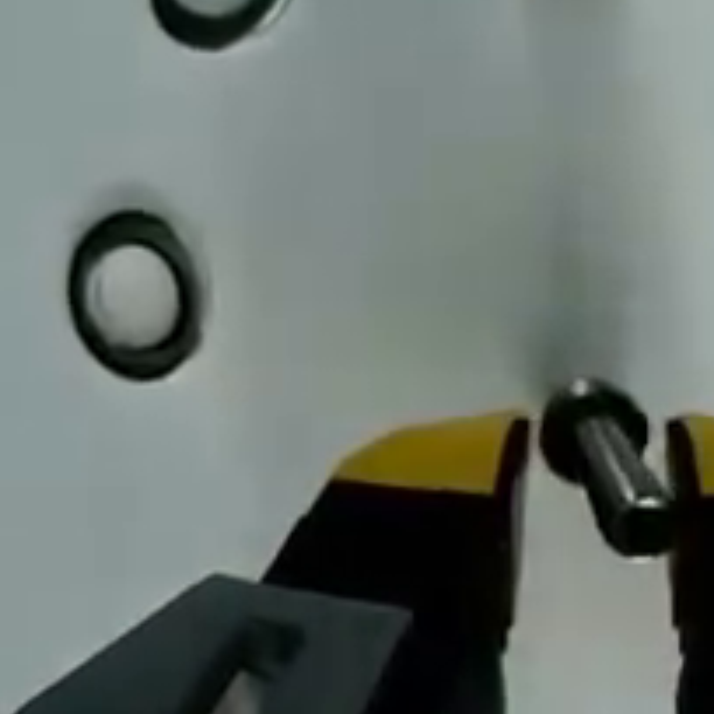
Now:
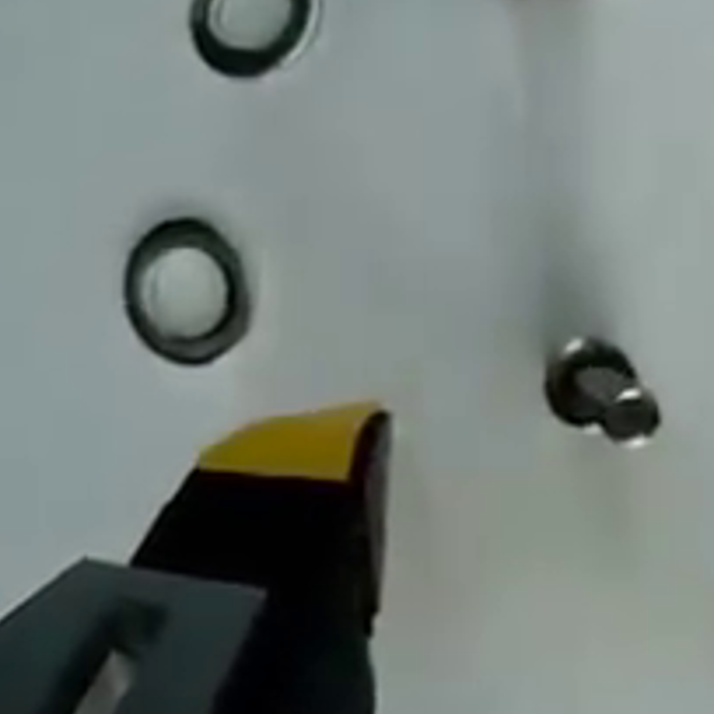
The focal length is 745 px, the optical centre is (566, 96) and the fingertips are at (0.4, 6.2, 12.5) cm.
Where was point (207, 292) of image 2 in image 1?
[157, 297]
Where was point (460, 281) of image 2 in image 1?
[449, 299]
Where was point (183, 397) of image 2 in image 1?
[133, 415]
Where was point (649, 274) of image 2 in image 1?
[670, 298]
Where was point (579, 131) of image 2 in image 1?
[596, 127]
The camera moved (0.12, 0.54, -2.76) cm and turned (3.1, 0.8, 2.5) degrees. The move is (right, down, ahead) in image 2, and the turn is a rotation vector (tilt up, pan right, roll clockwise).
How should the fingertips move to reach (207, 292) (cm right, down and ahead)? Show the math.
In image 1: (157, 297)
Lens distortion: noticeable, but triangulation still works here
Corrected for the turn = (157, 297) rotated by (-3.1, -0.8, -2.5) degrees = (147, 361)
Parallax in y = 361 - 292 = 69 px
Pixels from centre = 361 - 96 = 265 px
Depth = (focal length * move down - pixels from centre * move ahead) / parallax = (745 * 0.54 - 265 * (-2.76)) / 69 = (402.3 - (-731.4)) / 69 = 1133.7 / 69 = 16.4 cm
Right of the camera ≈ -8.8 cm
Down from the camera ≈ 4.8 cm
From the fingertips = (right, down, depth) - fingertips = (-8.8, 4.8, 16.4) - (0.4, 6.2, 12.5) = (-9.2, -1.4, 3.9) cm
If I closed now, would that point be between the fingertips? no
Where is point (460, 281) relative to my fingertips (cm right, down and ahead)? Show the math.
In image 1: (449, 299)
Lens distortion: small
Corrected for the turn = (449, 299) rotated by (-3.1, -0.8, -2.5) degrees = (446, 349)
Parallax in y = 349 - 281 = 68 px
Pixels from centre = 349 - 96 = 253 px
Depth = (focal length * move down - pixels from centre * move ahead) / parallax = (745 * 0.54 - 253 * (-2.76)) / 68 = (402.3 - (-698.28)) / 68 = 1100.58 / 68 = 16.2 cm
Right of the camera = (x - centre x) * depth / focal length = (460 - 566) * 16.2 / 745 = -2.3 cm
Down from the camera = (y - centre y) * depth / focal length = (281 - 96) * 16.2 / 745 = 4.0 cm
From the fingertips = (right, down, depth) - fingertips = (-2.3, 4.0, 16.2) - (0.4, 6.2, 12.5) = (-2.7, -2.2, 3.7) cm
If I closed now, would that point be between the fingertips? no
